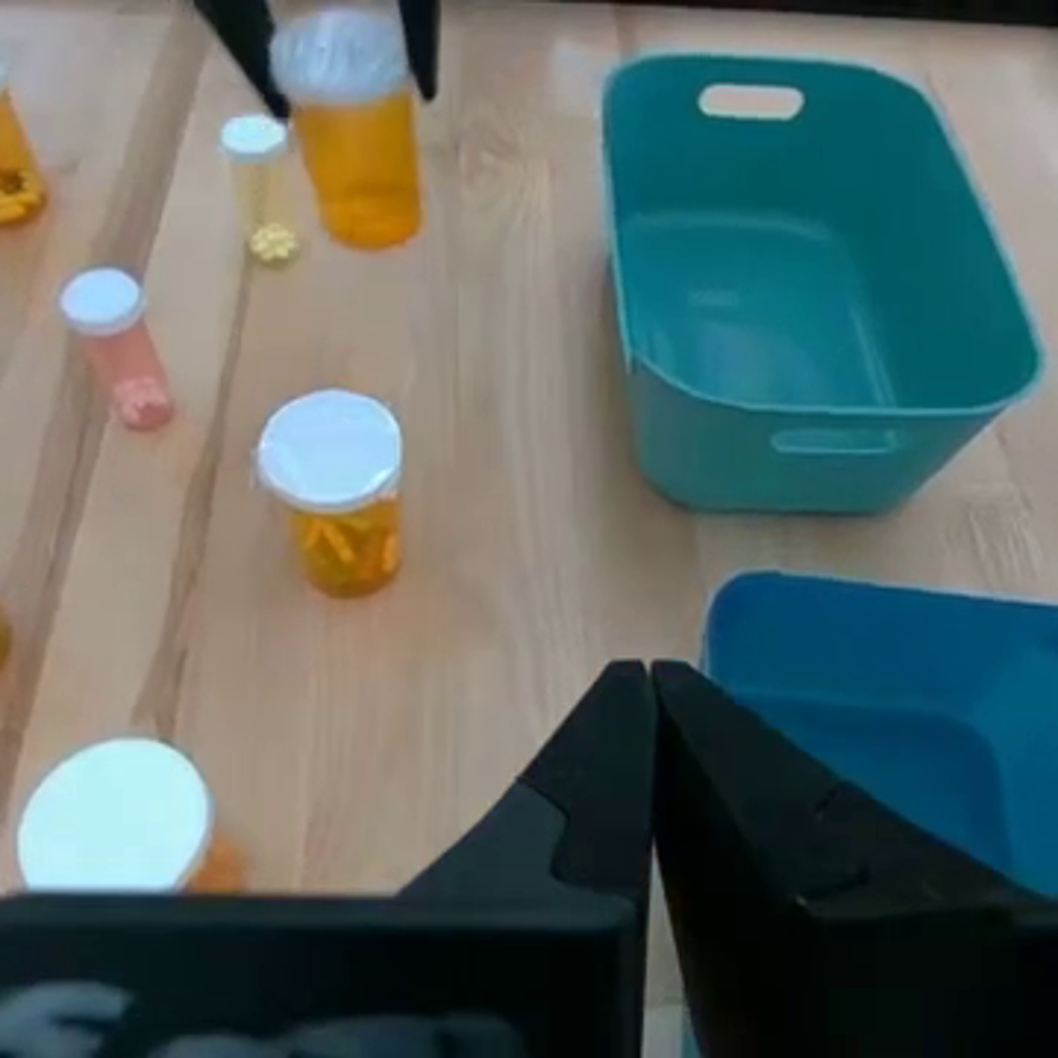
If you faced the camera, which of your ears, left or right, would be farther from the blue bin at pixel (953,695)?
right
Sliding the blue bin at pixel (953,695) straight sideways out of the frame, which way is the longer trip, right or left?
left
